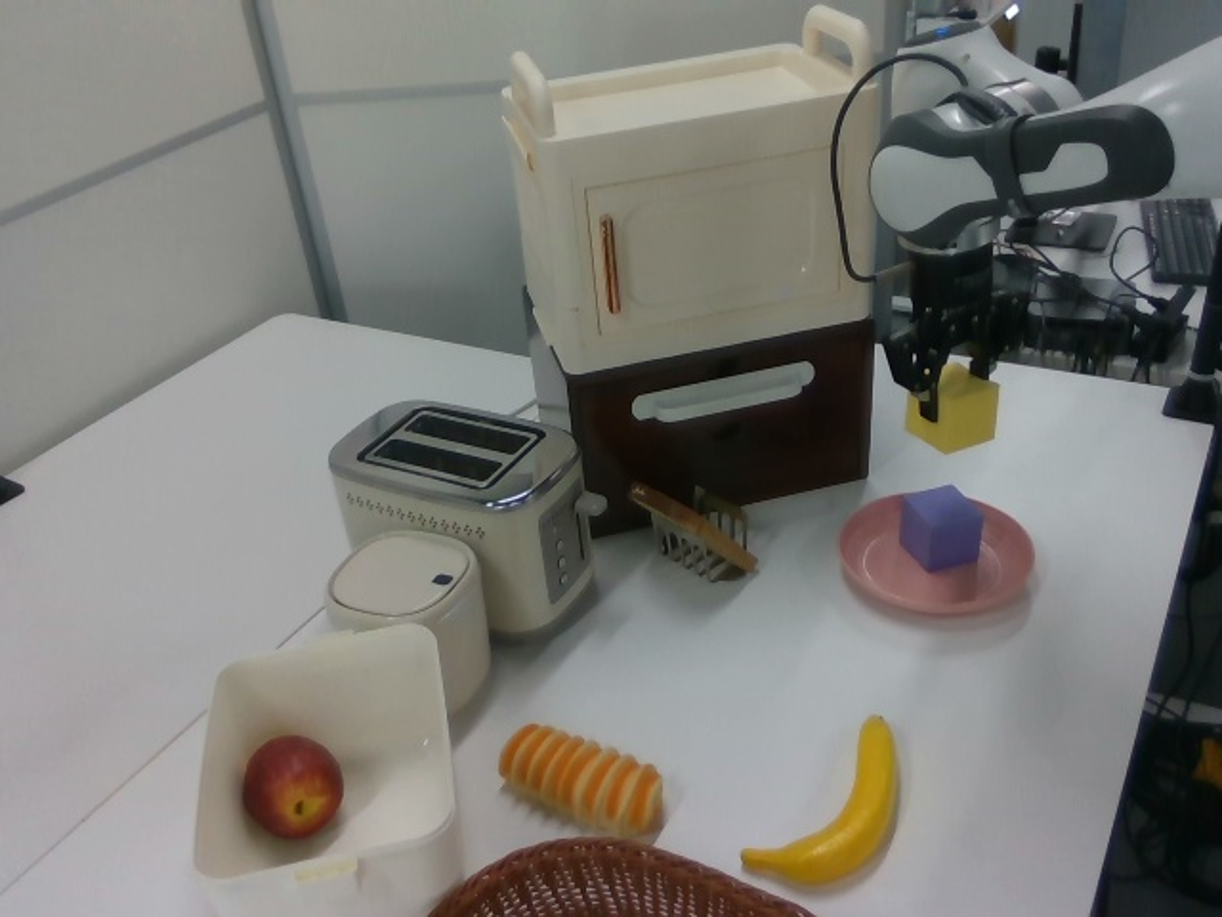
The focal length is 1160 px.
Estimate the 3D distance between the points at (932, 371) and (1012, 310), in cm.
9.8
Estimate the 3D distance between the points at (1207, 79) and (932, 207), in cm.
20.9
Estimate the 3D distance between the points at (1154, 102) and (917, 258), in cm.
34.3
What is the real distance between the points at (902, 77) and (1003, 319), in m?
0.269
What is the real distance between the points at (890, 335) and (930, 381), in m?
0.062
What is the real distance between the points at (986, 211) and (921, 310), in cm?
23.8
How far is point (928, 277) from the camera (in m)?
1.041
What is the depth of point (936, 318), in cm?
106.8
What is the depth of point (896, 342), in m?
1.068
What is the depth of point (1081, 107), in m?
0.755
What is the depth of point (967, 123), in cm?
86.0
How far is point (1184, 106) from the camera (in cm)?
70.3
